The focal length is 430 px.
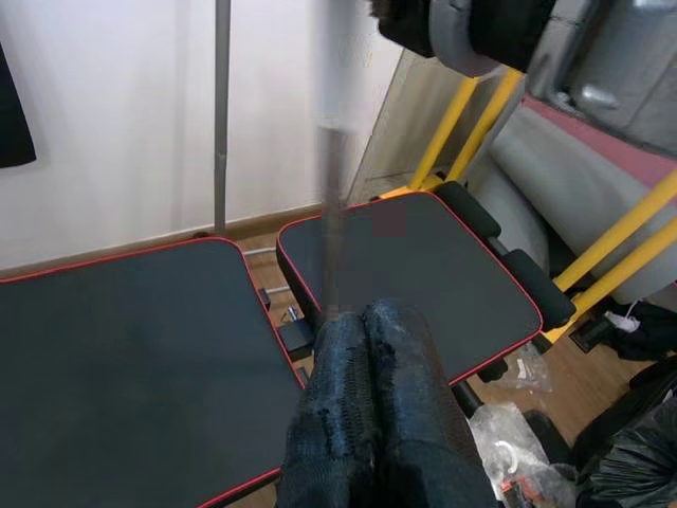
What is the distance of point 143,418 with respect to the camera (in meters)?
0.42

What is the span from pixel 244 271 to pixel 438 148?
0.85 m

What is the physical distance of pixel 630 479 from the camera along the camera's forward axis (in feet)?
2.51

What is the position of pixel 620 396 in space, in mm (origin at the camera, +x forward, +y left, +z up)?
(1144, -727, -385)

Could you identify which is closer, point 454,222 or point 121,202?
point 454,222

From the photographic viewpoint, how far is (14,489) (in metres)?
0.36

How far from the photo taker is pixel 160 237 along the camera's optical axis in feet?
3.38

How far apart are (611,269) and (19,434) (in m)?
1.18

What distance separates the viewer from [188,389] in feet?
1.44

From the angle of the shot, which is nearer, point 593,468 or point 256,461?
point 256,461

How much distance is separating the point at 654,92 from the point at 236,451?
16.66 inches

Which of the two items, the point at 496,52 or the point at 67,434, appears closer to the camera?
the point at 496,52

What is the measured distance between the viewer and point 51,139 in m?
0.72

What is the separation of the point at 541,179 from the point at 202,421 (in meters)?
0.98

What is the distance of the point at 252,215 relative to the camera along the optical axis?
113.2 centimetres

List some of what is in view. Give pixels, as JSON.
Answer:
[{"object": "thin blurred pole", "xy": [331, 201]}]

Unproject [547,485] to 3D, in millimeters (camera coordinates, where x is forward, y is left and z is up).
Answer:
(894, -416, -487)

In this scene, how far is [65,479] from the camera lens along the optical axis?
37.5cm
